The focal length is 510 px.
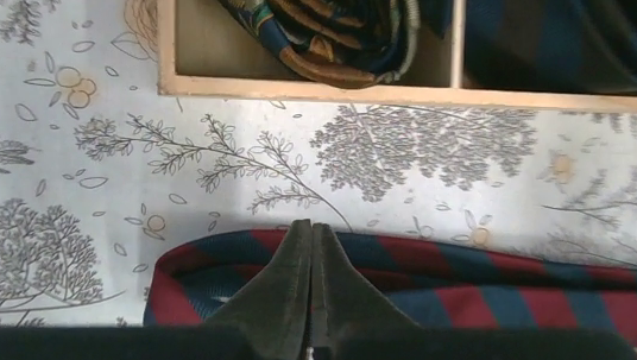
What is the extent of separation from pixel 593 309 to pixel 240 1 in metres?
0.243

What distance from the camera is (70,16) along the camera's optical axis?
210 mm

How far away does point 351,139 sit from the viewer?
245 mm

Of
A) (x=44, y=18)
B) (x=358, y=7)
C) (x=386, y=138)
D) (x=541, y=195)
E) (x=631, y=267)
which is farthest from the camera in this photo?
(x=631, y=267)

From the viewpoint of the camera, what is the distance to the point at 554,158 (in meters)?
0.274

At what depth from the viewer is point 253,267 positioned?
23.3 cm

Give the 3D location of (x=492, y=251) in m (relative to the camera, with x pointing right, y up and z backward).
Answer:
(0.092, -0.038, -0.270)

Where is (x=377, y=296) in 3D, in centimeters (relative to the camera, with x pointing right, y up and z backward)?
(1.1, -2.1, -9.2)

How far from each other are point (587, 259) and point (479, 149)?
0.314 feet

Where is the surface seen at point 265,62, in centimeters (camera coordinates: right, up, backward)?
(-2.3, 5.2, -22.6)

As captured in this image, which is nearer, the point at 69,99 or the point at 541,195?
the point at 69,99

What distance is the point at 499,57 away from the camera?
0.742ft

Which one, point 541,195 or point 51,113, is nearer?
point 51,113

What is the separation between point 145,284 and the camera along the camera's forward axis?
231 millimetres

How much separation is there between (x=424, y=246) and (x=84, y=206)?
0.527 ft

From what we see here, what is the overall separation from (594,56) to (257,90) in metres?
0.131

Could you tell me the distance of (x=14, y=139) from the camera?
21.1cm

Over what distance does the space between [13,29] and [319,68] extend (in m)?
0.132

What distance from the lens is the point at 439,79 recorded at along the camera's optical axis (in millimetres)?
204

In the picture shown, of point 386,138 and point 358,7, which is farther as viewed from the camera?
point 386,138

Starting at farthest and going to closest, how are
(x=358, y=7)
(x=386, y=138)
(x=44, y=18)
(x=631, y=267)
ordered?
(x=631, y=267)
(x=386, y=138)
(x=44, y=18)
(x=358, y=7)

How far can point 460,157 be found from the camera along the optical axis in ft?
0.853

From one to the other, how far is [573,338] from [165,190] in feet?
0.696
